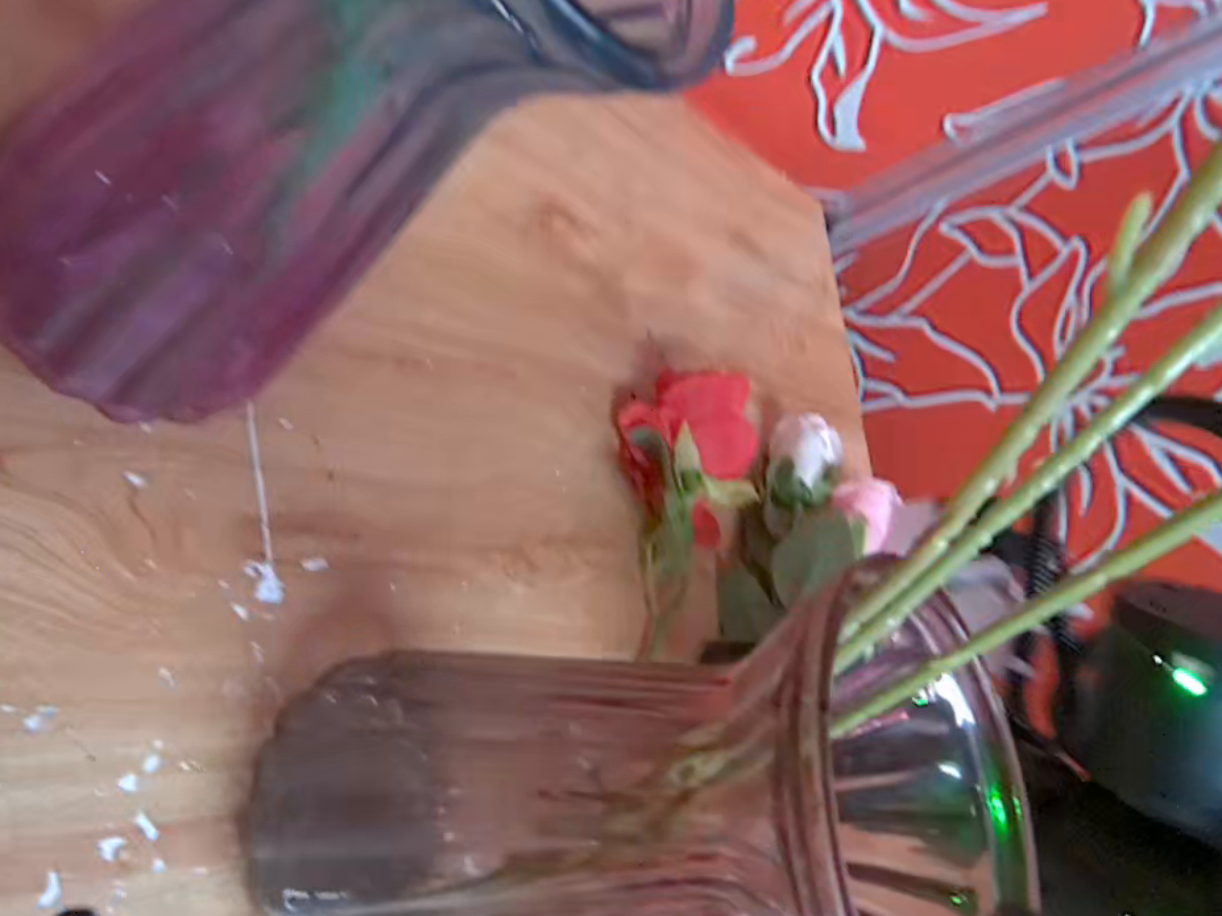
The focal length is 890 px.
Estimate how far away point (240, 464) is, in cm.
32.9
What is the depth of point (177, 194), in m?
0.221
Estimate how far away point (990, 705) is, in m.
0.214
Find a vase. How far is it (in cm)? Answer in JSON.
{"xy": [512, 819], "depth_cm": 22.1}
